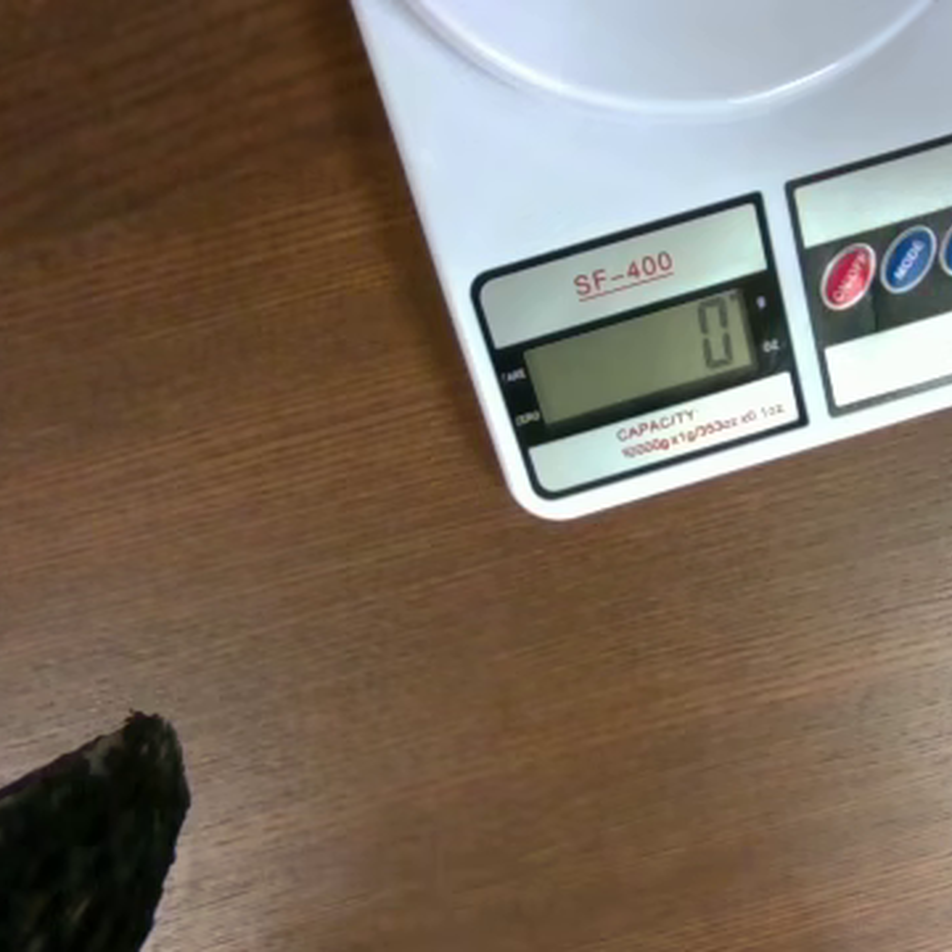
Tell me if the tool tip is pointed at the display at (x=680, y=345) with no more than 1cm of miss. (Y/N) N
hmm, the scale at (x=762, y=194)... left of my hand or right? right
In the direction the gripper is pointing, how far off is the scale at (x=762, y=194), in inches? around 5.1in
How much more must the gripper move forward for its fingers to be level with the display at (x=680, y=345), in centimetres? around 12.2cm
